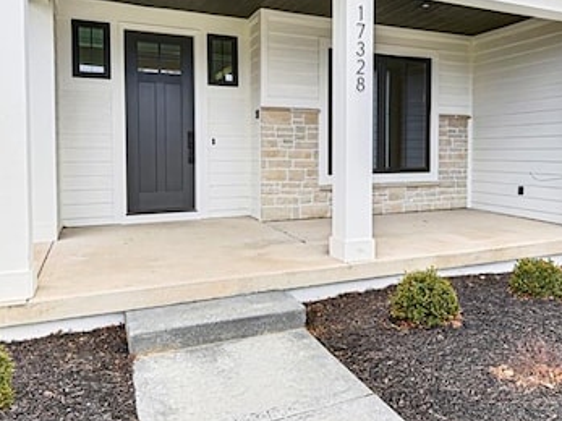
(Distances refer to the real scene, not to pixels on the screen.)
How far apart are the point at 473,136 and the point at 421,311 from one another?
16.0 ft

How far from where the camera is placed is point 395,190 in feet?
23.3

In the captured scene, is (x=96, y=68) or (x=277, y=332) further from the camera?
(x=96, y=68)

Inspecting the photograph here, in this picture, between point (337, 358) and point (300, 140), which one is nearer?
point (337, 358)

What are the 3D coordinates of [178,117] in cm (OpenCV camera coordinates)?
(-132, -125, 643)

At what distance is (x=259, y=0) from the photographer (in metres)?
5.60

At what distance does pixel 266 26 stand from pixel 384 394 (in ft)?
15.8

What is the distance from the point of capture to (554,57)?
5852 millimetres

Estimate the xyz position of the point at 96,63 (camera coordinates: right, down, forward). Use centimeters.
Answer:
(-224, -182, 602)

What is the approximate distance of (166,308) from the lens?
11.8ft

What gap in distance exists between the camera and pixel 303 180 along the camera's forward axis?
6.54 metres

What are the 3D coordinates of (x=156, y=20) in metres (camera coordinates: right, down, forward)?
(-1.58, -2.46, 6.14)

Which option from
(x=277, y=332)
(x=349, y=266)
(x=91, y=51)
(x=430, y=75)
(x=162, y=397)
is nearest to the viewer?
(x=162, y=397)

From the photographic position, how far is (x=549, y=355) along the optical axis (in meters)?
2.95

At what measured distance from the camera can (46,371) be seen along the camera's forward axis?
302 centimetres

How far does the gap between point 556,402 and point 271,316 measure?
180cm

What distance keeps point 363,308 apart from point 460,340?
2.85 feet

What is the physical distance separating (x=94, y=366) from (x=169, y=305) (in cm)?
67

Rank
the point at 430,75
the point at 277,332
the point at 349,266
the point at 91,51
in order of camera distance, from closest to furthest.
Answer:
the point at 277,332
the point at 349,266
the point at 91,51
the point at 430,75

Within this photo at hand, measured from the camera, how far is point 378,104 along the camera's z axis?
6.84 metres

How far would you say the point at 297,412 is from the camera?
2511mm

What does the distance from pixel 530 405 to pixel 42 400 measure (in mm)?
2503

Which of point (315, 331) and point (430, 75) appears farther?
point (430, 75)
